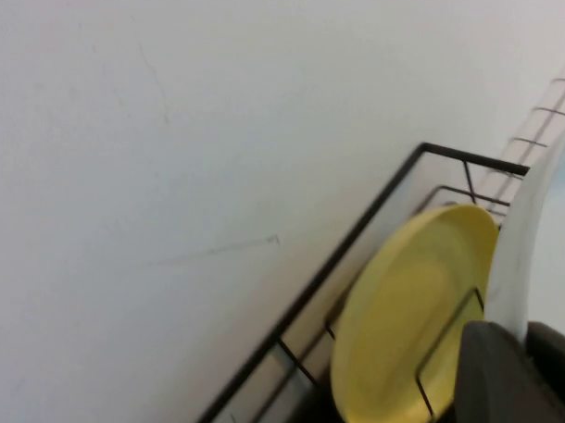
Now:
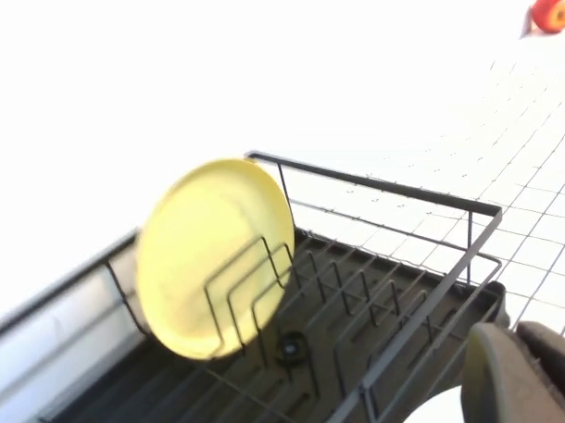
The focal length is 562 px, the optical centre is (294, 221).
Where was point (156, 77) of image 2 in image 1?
[310, 105]
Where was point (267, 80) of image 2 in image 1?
[436, 49]
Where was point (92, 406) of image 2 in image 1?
out of view
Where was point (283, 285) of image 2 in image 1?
hidden
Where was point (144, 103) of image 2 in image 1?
[298, 144]
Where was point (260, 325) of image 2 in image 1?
hidden
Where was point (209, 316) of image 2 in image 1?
[410, 394]
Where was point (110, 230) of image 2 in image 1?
[276, 304]
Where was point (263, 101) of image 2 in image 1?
[432, 78]
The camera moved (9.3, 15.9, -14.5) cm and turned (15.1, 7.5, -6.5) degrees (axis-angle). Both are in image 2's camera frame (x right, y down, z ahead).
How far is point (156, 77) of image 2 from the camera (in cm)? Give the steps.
In image 1: (310, 105)
Lens distortion: small
Without the rotation = (310, 105) rotated by (-15.1, -7.5, 6.5) degrees = (241, 253)
Disparity in y = 253 − 77 = 176 px
Pixels from centre = 253 − 221 = 32 px
Depth = (focal length × move down − pixels from centre × move ahead) ÷ disparity = (562 × 15.9 − 32 × (-14.5)) ÷ 176 = (8935.8 − (-464)) ÷ 176 = 9399.8 ÷ 176 = 53.4 cm
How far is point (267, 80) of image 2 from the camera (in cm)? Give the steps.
In image 1: (436, 49)
Lens distortion: small
Without the rotation = (436, 49) rotated by (-15.1, -7.5, 6.5) degrees = (365, 216)
Disparity in y = 216 − 80 = 136 px
Pixels from centre = 216 − 221 = -5 px
Depth = (focal length × move down − pixels from centre × move ahead) ÷ disparity = (562 × 15.9 − (-5) × (-14.5)) ÷ 136 = (8935.8 − 72.5) ÷ 136 = 8863.3 ÷ 136 = 65.2 cm
